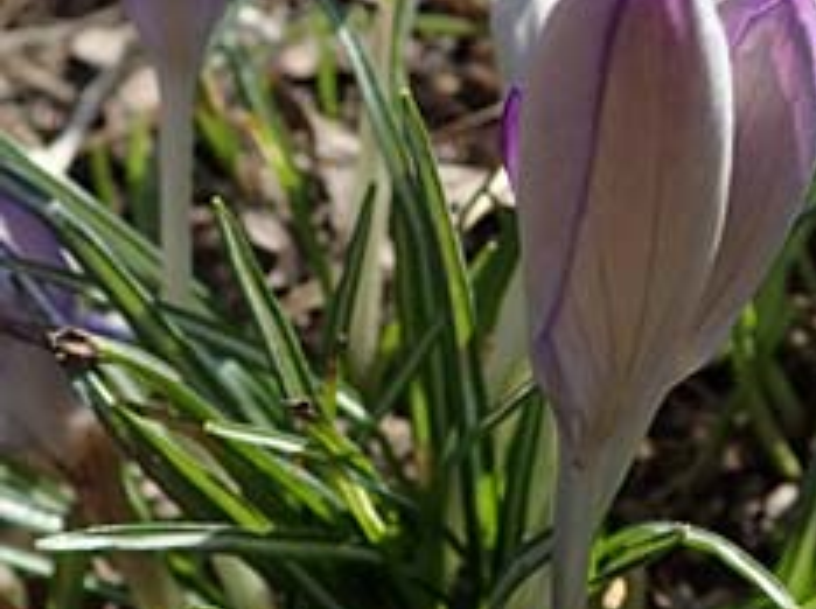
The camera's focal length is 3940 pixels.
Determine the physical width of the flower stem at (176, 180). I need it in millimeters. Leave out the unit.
3
